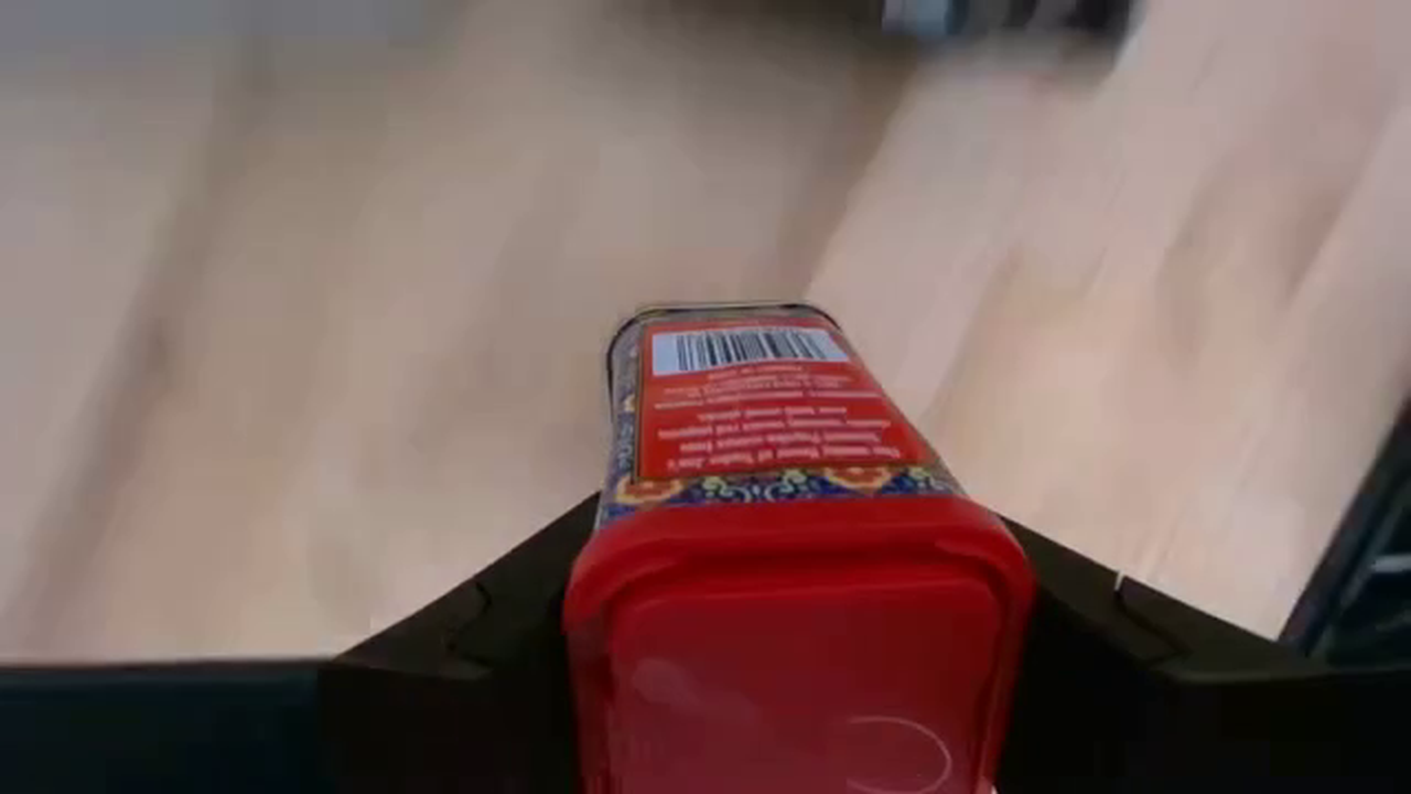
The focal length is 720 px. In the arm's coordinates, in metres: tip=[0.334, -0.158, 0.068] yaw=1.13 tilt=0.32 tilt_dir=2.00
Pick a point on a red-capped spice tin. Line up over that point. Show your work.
Red-capped spice tin: pixel (801, 587)
Going straight down, the gripper lands at: (777, 527)
Error right in the image ≈ -0.011 m, after correcting for the viewing angle (in raw pixels, the point is right of the landing spot)
Error up in the image ≈ 0.008 m, after correcting for the viewing angle (in raw pixels, the point is below the landing spot)
Image right, in the arm's axes = (cos(yaw), sin(yaw)) = (cos(1.13), sin(1.13)) = (0.427, 0.904)
Image up, in the arm's axes = (-sin(yaw), cos(yaw)) = (-0.904, 0.427)
Move = error right × image right + error up × image up = -0.011 × (0.427, 0.904) + 0.008 × (-0.904, 0.427) = (-0.012, -0.007) m
Target = tip + move = (0.334, -0.158) + (-0.012, -0.007) = (0.322, -0.165) m
Length of the move = √((-0.012)² + (-0.007)²) = 0.014 m
Lined up to begin with (within 0.02 m)? 0.014 < 0.02, so yes
